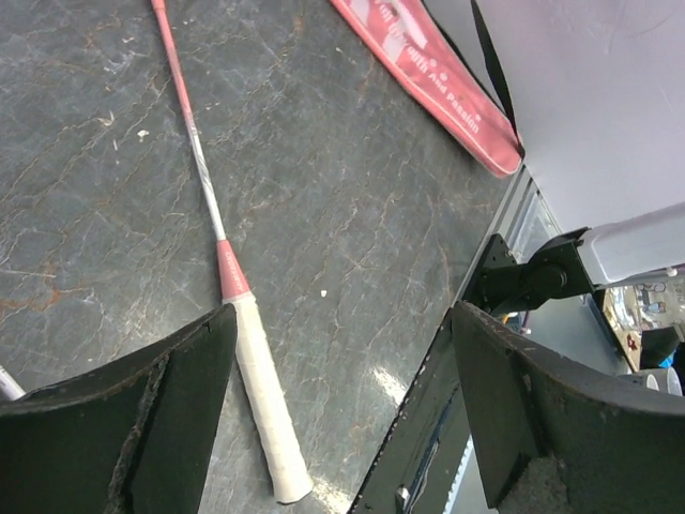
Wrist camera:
Query: Find the distance between the spot at (307, 329) and the camera.
Result: 38.3 cm, roughly.
Query: Answer this for the image: the spot at (534, 334) closer to the camera than the spot at (345, 275)? Return a boolean.
Result: false
Query: Range to the spot at (267, 49)?
Result: Looks like 41.4 cm.
Query: From this vantage point, how far off is the spot at (287, 124)?
Result: About 41.3 cm from the camera.
Query: If you measured from the camera, how much farther would the spot at (523, 259) be than the spot at (25, 24)?
Result: Around 41.7 cm, I think.
